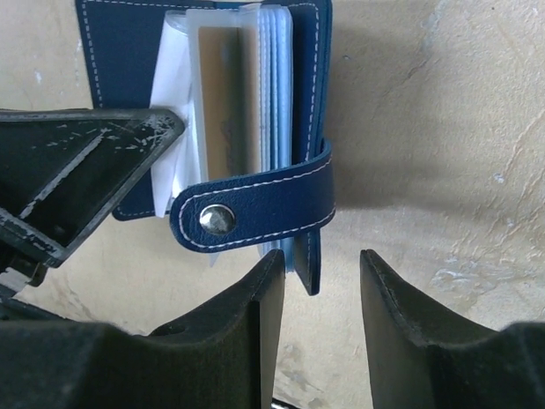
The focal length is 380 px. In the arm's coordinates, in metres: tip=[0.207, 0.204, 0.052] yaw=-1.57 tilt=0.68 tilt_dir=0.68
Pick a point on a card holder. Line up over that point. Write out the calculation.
Card holder: at (278, 200)
Where the gripper would land: (321, 256)
Error right in the picture ≈ -0.005 m
Error up in the picture ≈ 0.028 m
Picture right, in the arm's axes = (cos(yaw), sin(yaw)) = (cos(-1.57), sin(-1.57)) = (0.001, -1.000)
Picture up, in the arm's axes = (-sin(yaw), cos(yaw)) = (1.000, 0.001)
Move = error right * picture right + error up * picture up = -0.005 * (0.001, -1.000) + 0.028 * (1.000, 0.001) = (0.028, 0.005) m
New position = tip + move = (0.207, 0.204) + (0.028, 0.005) = (0.235, 0.209) m
Distance to move = sqrt(0.028^2 + 0.005^2) = 0.028 m
Already lined up (within 0.02 m)? 0.028 >= 0.02, so no
